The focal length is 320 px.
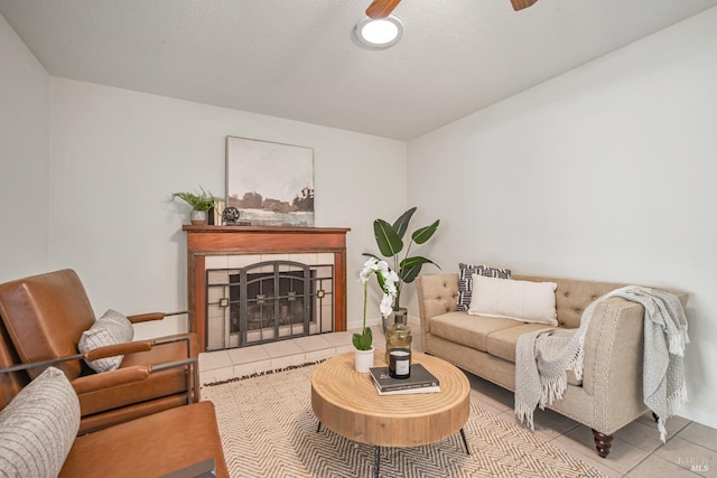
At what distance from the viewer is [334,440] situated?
1.86 metres

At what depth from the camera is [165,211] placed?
3.23 m

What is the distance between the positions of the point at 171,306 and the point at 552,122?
158 inches

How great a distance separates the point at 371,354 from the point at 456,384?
1.57 feet

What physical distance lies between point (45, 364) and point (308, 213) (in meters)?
2.79

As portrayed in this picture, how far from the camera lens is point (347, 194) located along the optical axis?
4242 millimetres

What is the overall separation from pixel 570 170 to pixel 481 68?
115cm

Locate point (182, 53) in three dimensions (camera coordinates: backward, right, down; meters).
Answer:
(-2.47, -1.35, -1.42)

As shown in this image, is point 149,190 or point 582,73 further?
point 149,190

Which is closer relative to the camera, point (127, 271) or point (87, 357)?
point (87, 357)

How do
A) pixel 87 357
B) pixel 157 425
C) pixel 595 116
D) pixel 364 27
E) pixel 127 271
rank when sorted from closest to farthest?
pixel 157 425, pixel 87 357, pixel 364 27, pixel 595 116, pixel 127 271

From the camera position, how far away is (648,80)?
7.59 ft

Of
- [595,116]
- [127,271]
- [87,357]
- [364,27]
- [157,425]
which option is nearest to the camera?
[157,425]

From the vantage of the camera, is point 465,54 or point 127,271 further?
point 127,271

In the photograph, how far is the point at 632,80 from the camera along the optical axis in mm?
2393

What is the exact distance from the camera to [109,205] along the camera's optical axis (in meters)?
3.00

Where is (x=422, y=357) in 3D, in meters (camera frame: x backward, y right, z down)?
(-2.07, 0.41, 0.76)

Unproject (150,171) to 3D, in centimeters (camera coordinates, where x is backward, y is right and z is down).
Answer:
(-317, -203, -66)

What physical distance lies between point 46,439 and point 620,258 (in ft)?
10.8

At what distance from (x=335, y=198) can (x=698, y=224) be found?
10.7 ft

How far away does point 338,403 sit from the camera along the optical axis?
150 cm

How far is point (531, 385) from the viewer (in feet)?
6.57

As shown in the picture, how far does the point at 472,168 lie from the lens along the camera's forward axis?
145 inches
